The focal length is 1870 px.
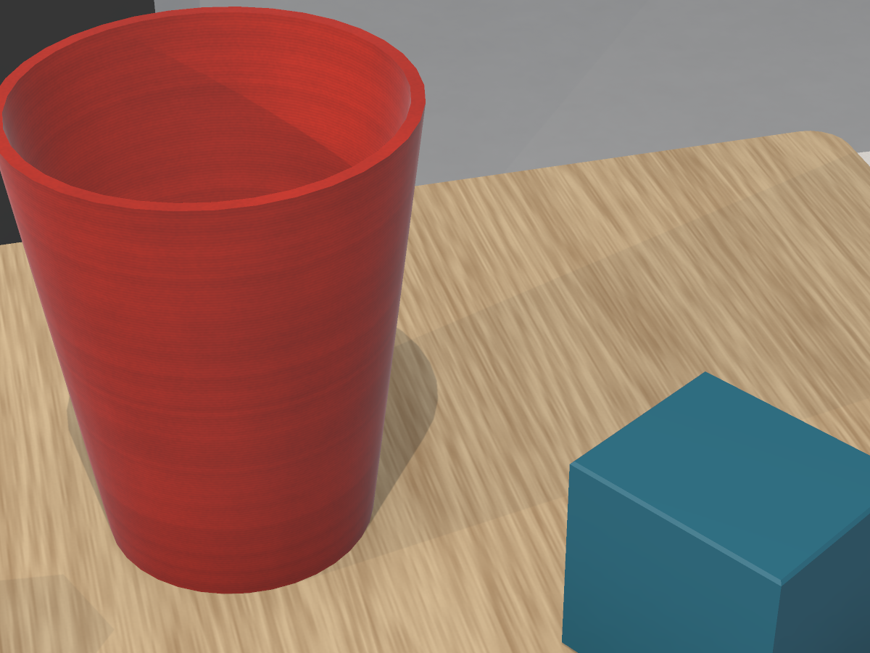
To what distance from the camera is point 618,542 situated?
1.250 feet

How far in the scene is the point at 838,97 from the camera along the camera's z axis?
7.941 ft

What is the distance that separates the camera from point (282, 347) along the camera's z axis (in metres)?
0.379

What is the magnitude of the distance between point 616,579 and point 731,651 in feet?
0.097

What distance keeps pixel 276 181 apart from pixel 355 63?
4.0 cm

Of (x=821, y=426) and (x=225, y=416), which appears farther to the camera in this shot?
(x=821, y=426)

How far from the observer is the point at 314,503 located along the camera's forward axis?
0.414 m

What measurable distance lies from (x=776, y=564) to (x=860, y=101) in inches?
84.12

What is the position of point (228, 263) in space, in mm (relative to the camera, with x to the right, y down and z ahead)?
(-40, -12, 361)

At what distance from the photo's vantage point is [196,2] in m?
2.671

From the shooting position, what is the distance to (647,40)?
256.2 cm

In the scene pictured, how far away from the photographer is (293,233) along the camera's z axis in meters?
0.361

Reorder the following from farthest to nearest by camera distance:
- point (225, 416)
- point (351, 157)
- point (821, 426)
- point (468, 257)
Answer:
1. point (468, 257)
2. point (821, 426)
3. point (351, 157)
4. point (225, 416)

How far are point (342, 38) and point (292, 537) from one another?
111mm

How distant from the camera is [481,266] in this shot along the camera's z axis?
53.7 centimetres

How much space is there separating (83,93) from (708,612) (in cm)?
17.7

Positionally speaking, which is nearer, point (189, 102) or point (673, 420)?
point (673, 420)

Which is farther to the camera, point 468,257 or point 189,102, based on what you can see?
point 468,257

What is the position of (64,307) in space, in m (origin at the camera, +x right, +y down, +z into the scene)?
(-0.076, -0.004, 0.383)

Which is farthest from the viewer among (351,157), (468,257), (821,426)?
(468,257)

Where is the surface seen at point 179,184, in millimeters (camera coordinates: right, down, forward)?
(-60, -33, 440)

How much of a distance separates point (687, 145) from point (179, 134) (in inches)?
75.91

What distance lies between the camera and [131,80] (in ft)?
1.392
